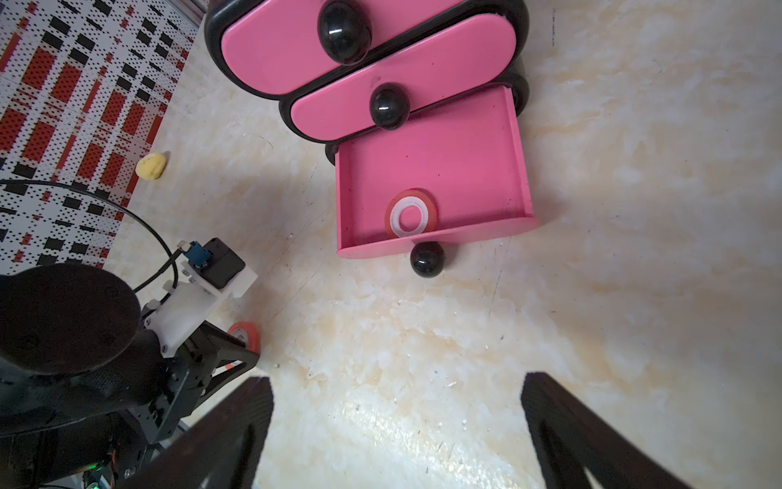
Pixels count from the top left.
how much do i slide the jaws over and up or down so they're lined up on the bottom drawer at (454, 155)
A: right: 0.059 m, down: 0.037 m
B: left: 0.059 m, down: 0.037 m
C: left: 0.059 m, up: 0.037 m
D: right: 0.059 m, up: 0.037 m
Answer: D
How deep is the smaller knob at (389, 102) relative to the fingertips, in the gripper's pointing direction?
A: 0.281 m
B: 0.507 m
C: 0.155 m
Answer: C
Compute the x-y correction (end-effector frame, no approach) needed to point the gripper at the smaller knob at (389, 102).
A: left: 0.004 m, down: 0.083 m
B: left: 0.004 m, up: 0.083 m
Answer: B
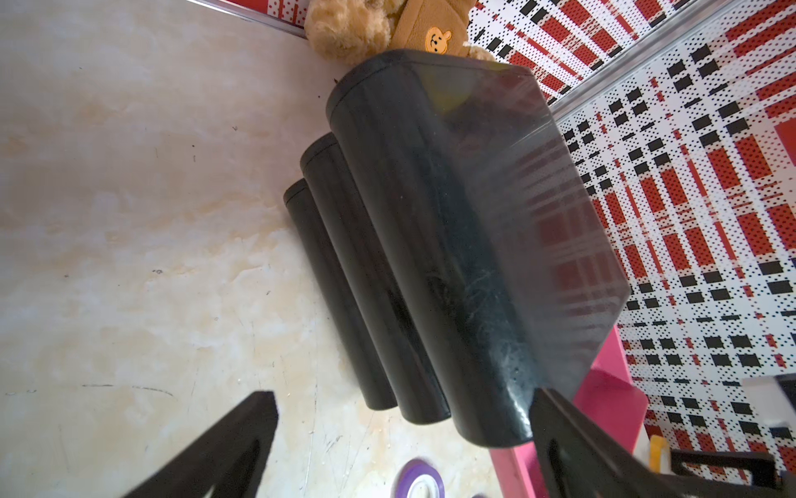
how much do i slide the jaws over and up or down so they're lined up on the teddy bear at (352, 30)
A: right: 0.047 m, up: 0.143 m
B: left: 0.047 m, down: 0.143 m
C: right: 0.047 m, down: 0.143 m
D: left: 0.047 m, up: 0.143 m
Answer: D
How deep is the teddy bear relative to the fingertips, in the gripper's pointing direction?
A: 0.130 m
B: 0.412 m
C: 0.191 m
D: 0.280 m
Answer: D
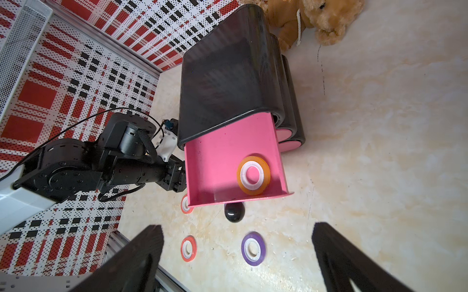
how much do i slide the jaws over and up or down so they're lined up on the teddy bear
A: left: 0.183 m, up: 0.155 m
B: right: 0.183 m, down: 0.155 m
C: right: 0.183 m, up: 0.155 m
D: left: 0.183 m, down: 0.155 m
Answer: C
How deep is the teddy bear relative to the fingertips, in the gripper's pointing direction?
A: 0.217 m
B: 0.337 m
Answer: B
